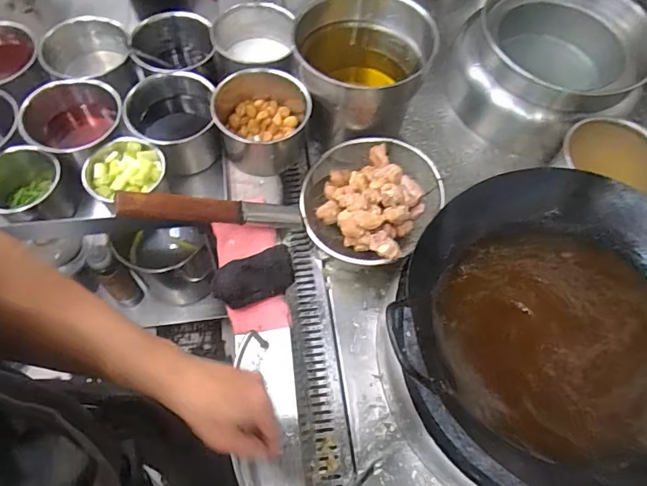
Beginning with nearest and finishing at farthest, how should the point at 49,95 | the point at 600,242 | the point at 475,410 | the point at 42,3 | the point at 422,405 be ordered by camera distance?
the point at 475,410, the point at 422,405, the point at 600,242, the point at 49,95, the point at 42,3

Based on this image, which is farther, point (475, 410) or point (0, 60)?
point (0, 60)

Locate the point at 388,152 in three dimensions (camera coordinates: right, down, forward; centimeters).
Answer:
(10.9, -15.3, 78.1)

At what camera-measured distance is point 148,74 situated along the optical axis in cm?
77.6

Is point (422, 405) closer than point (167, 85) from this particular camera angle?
Yes

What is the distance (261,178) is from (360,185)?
0.170 metres

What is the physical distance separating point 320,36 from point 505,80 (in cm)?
36.5

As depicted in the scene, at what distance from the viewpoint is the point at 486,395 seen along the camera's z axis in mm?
552

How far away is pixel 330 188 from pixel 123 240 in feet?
1.806

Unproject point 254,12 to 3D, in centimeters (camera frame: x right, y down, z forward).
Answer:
(-12.6, -41.8, 83.5)

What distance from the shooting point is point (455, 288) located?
612 mm

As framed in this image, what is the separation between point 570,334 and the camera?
60.6 centimetres

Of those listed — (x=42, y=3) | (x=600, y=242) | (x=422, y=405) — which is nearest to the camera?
(x=422, y=405)

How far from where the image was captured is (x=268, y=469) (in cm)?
55.1

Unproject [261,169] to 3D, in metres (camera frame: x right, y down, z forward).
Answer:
(-0.105, -0.121, 0.757)

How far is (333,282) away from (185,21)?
0.544 m

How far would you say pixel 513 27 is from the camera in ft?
3.052

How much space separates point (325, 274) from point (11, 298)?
0.502 m

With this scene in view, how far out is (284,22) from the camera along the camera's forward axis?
0.834 meters

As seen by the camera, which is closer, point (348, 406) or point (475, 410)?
point (475, 410)

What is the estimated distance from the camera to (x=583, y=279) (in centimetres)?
64.3

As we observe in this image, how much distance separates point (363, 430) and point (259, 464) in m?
0.182

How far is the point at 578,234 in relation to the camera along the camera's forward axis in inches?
26.35
